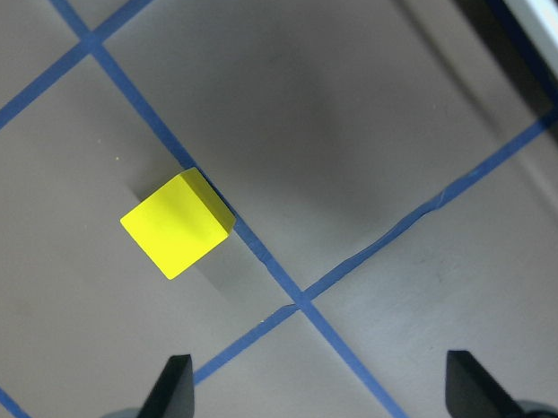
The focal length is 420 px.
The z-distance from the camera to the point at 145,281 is 31.8 centimeters.
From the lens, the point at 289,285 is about 32.1 centimeters away.
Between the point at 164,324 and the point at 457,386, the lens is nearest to the point at 457,386.
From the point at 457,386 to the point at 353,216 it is 18.6 centimeters.
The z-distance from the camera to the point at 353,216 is 31.2 centimeters.
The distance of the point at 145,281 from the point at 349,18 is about 24.2 centimeters.
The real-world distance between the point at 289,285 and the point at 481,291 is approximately 15.1 centimeters.
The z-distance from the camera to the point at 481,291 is 32.4 centimeters.
